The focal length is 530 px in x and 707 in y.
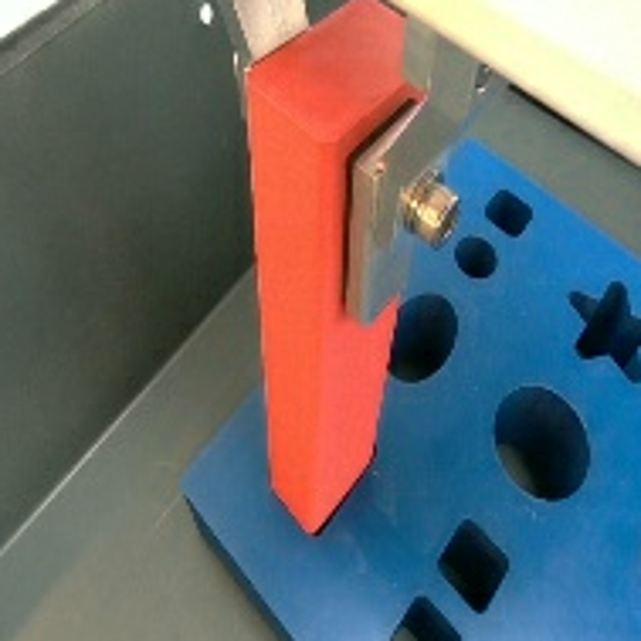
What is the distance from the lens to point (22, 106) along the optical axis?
22.0 centimetres

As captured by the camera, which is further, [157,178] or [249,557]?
[157,178]

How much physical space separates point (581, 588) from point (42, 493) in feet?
0.859

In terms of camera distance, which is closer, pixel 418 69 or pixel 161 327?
pixel 418 69

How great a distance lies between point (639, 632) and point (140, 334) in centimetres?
25.8

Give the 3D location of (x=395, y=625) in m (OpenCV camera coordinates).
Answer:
(0.029, 0.091, 0.206)

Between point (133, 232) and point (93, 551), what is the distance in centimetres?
12.6

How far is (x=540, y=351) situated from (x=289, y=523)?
0.452ft

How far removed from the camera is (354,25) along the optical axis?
0.124 metres

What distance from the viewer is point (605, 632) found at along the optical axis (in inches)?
8.09

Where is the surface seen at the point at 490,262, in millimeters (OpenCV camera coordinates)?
(93, -24, 295)

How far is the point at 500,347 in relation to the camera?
0.261 meters

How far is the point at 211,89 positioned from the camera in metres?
0.289

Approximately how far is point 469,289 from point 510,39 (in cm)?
21.2

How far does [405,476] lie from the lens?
0.233m

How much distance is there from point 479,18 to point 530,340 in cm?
21.1

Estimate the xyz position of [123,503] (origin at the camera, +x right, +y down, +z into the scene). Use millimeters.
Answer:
(-105, 73, 276)

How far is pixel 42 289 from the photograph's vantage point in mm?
247

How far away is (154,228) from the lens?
284 millimetres

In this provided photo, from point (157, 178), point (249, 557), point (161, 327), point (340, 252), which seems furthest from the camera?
point (161, 327)

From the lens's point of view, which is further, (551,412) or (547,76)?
(551,412)

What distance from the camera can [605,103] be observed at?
67 millimetres

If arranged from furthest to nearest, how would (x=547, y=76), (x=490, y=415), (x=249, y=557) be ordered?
1. (x=490, y=415)
2. (x=249, y=557)
3. (x=547, y=76)
